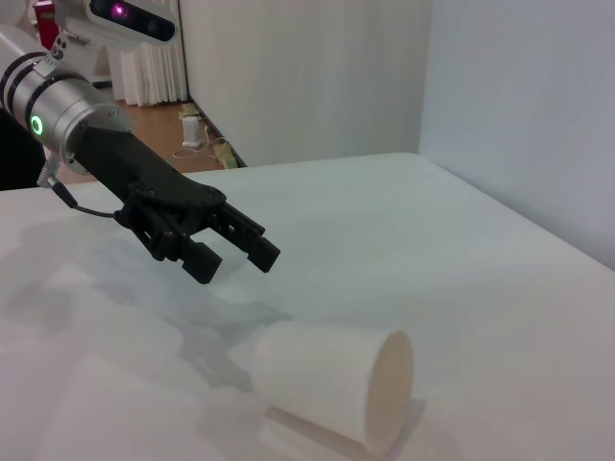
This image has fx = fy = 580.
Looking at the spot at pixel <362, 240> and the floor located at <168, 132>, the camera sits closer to the spot at pixel <362, 240>.
